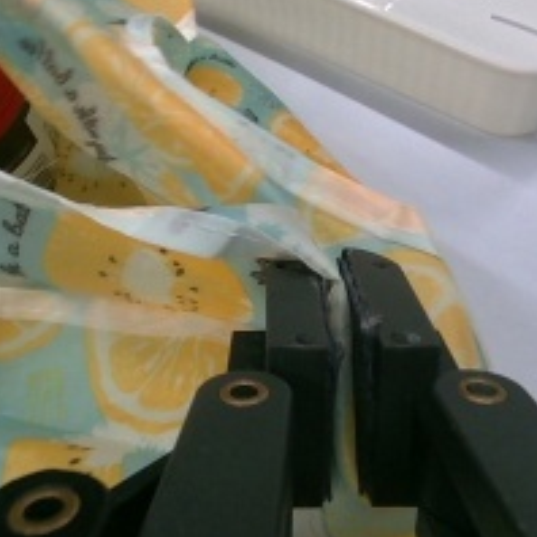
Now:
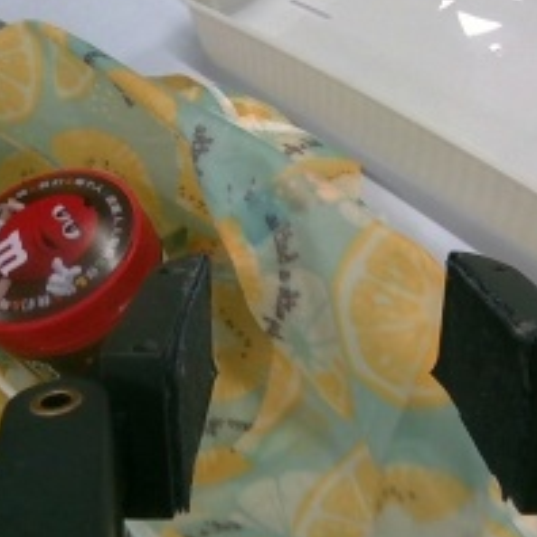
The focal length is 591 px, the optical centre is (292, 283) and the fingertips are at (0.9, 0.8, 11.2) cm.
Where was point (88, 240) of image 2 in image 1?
out of view
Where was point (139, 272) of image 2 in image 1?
[4, 92]
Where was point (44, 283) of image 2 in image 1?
out of view
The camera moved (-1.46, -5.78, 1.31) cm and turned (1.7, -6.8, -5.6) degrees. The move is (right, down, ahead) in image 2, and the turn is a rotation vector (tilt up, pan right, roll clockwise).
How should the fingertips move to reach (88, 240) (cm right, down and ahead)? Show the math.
Same point in image 1: out of view, so can't triangulate
Depth ≈ 17.9 cm
Right of the camera = (x - centre x) * depth / focal length = (88 - 292) * 17.9 / 591 = -6.2 cm
Down from the camera = (y - centre y) * depth / focal length = (240 - 283) * 17.9 / 591 = -1.3 cm
From the fingertips = (right, down, depth) - fingertips = (-6.2, -1.3, 17.9) - (0.9, 0.8, 11.2) = (-7.1, -2.1, 6.7) cm
Between the fingers? no
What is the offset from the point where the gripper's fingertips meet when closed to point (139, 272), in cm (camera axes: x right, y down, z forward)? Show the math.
Same point in image 1: (4, 92)
Lens distortion: small
With the camera's turn undone = (4, 92) rotated by (-1.7, 6.8, 5.6) degrees = (106, 97)
Disparity in y = 97 - 272 = -175 px
Pixels from centre = 97 - 283 = -186 px
Depth = (focal length * move down - pixels from centre * move ahead) / disparity = (591 * (-5.78) - (-186) * 1.31) / (-175) = (-3415.98 - (-243.66)) / (-175) = -3172.32 / (-175) = 18.1 cm
Right of the camera = (x - centre x) * depth / focal length = (139 - 292) * 18.1 / 591 = -4.7 cm
Down from the camera = (y - centre y) * depth / focal length = (272 - 283) * 18.1 / 591 = -0.3 cm
From the fingertips = (right, down, depth) - fingertips = (-4.7, -0.3, 18.1) - (0.9, 0.8, 11.2) = (-5.6, -1.1, 6.9) cm
Between the fingers? no
